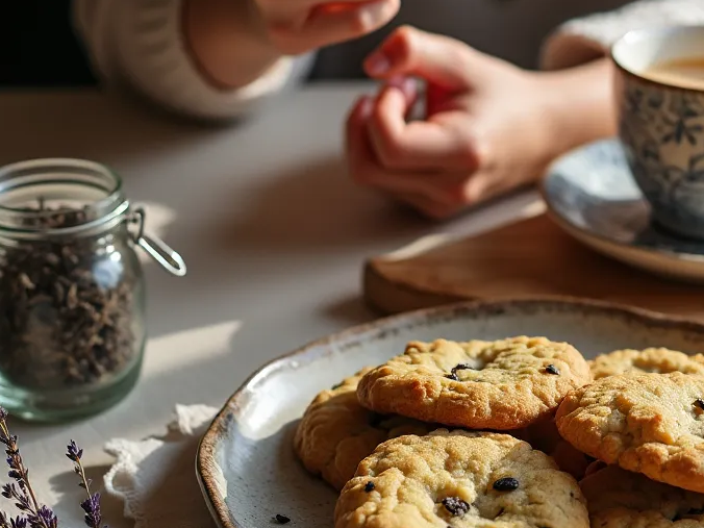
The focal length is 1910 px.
more remote of pixel (489, 108) and the glass jar - pixel (489, 108)
range pixel (247, 42) to the glass jar at (55, 285) - 25.0 centimeters
estimated depth of pixel (420, 502) - 57.5 centimeters
